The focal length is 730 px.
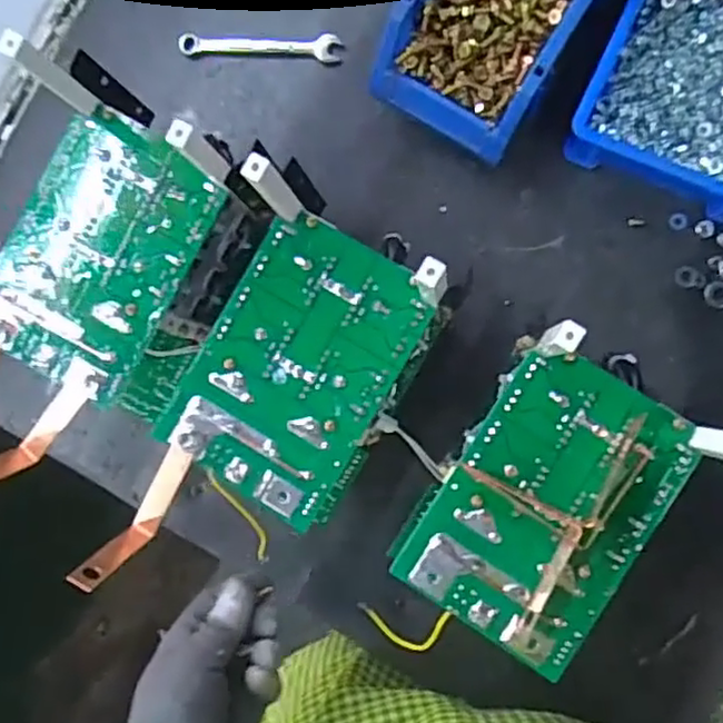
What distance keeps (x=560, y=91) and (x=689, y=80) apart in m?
0.09

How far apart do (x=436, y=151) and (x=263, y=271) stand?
202 millimetres

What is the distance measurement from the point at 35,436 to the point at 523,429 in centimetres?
30.4

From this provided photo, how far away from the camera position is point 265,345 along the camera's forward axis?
43.8 cm

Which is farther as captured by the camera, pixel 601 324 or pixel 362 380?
pixel 601 324

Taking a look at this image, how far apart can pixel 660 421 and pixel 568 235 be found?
0.19 meters

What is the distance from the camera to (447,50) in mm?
514

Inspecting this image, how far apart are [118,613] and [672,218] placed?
1123 mm

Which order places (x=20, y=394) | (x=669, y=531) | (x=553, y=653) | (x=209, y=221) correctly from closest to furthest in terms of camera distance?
(x=553, y=653), (x=209, y=221), (x=669, y=531), (x=20, y=394)

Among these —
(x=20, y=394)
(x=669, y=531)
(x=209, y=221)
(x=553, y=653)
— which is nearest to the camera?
(x=553, y=653)

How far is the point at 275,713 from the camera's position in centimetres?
61.0

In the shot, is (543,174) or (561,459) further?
(543,174)

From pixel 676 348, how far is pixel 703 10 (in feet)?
0.80

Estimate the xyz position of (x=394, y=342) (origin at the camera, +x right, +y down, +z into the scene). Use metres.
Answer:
(0.019, -0.011, 0.429)

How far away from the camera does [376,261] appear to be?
43.3 centimetres

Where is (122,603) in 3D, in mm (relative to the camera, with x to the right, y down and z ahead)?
(-417, 423, 1272)

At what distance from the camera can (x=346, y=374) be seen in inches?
17.05

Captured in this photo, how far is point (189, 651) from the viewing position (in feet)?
1.43

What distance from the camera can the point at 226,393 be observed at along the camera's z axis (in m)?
0.44

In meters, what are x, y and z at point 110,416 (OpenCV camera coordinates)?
(-0.203, 0.045, 0.589)

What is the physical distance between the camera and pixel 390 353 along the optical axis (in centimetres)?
42.9

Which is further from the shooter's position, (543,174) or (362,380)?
(543,174)

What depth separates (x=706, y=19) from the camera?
1.719 ft
